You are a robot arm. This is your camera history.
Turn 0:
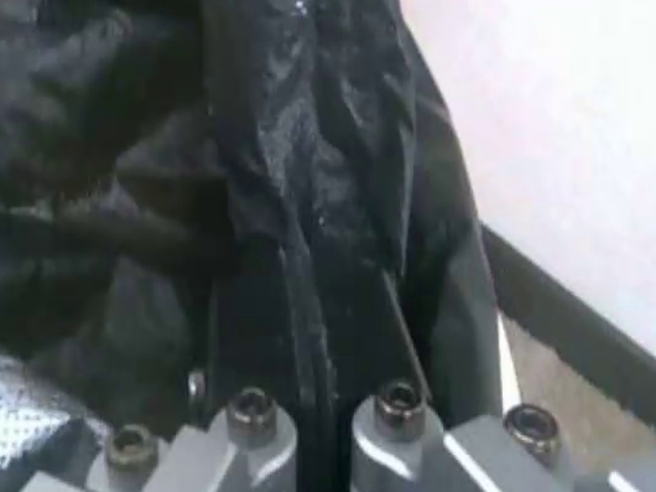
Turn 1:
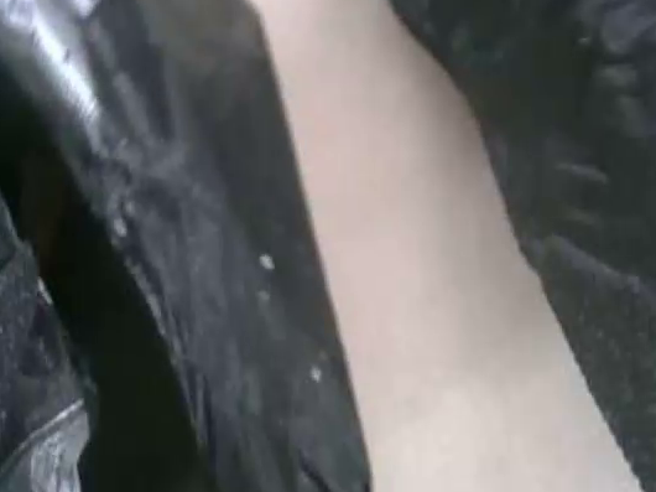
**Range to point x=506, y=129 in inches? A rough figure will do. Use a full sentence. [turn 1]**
The camera is separated from point x=506, y=129 by 16 inches.

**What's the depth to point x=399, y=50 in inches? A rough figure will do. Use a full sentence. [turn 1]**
The depth of point x=399, y=50 is 20 inches.

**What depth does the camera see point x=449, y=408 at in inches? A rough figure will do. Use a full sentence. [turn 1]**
Point x=449, y=408 lies at roughly 21 inches from the camera.

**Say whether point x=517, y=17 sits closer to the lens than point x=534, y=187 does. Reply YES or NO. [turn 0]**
YES.

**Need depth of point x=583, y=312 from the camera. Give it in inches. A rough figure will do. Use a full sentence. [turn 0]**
The image puts point x=583, y=312 at a depth of 24 inches.

